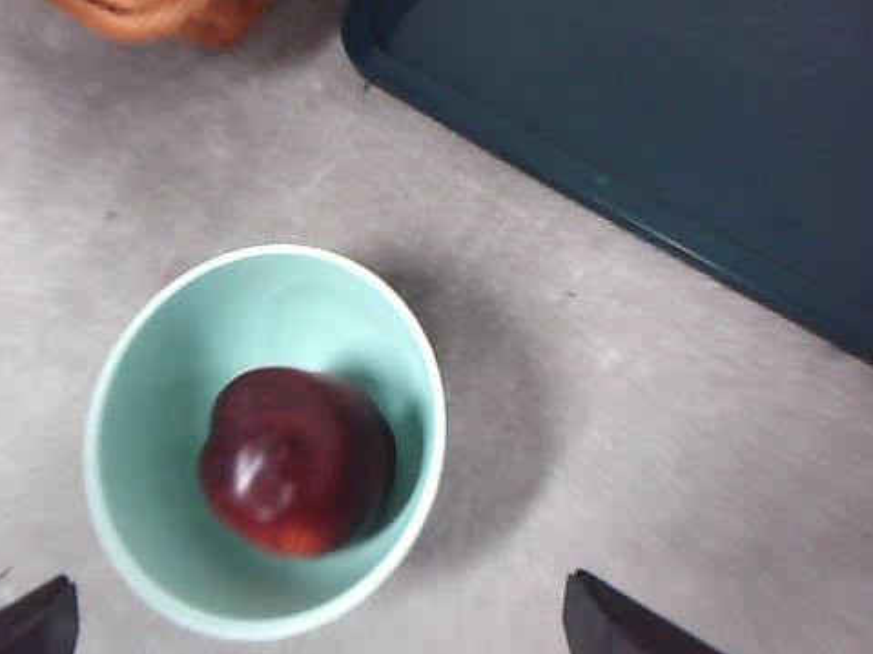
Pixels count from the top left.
Viewed through the wrist-mounted camera, the wicker basket located at column 206, row 6 is displaced vertically from the gripper's boresight by 9.8 cm up.
In tool coordinates, the vertical delta from the gripper's pointing axis to the dark tray located at column 709, row 106 is 6.5 cm up.
You point straight at the teal bowl located at column 299, row 306 after moving 0.8 cm to the left and 0.0 cm up.
Relative to the gripper, the wicker basket located at column 206, row 6 is on the left.
